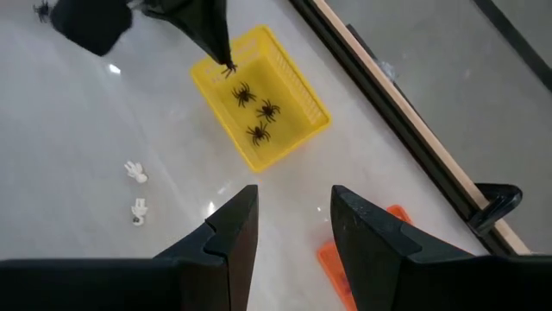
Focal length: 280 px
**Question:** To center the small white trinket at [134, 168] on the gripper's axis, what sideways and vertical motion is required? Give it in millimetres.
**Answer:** You'd move 198 millimetres to the left and 94 millimetres down.

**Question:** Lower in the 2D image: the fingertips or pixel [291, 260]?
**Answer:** In the 2D image, pixel [291, 260] appears lower than the fingertips.

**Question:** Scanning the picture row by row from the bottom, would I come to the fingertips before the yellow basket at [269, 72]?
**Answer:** Yes.

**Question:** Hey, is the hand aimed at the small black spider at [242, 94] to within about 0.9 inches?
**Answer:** No

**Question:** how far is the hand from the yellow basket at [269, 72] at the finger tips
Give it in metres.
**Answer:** About 0.310 metres.

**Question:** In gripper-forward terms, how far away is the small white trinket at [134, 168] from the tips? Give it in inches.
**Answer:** Estimated 9.7 inches.

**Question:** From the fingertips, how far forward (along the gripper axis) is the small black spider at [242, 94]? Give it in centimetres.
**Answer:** Roughly 29.6 centimetres.

